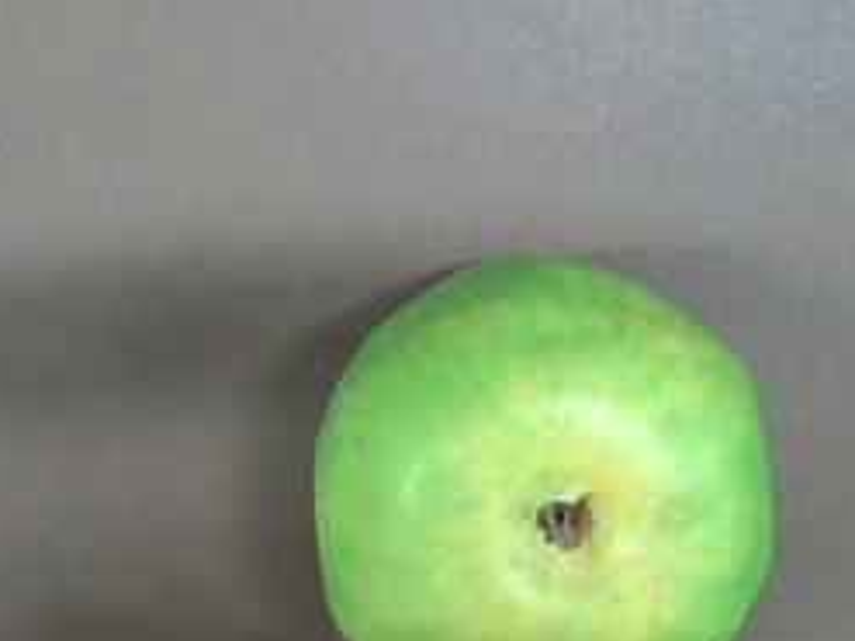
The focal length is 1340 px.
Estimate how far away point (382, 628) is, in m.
0.207
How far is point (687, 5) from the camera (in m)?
0.250
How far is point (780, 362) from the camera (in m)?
0.259
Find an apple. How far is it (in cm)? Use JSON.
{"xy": [541, 497], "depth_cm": 19.9}
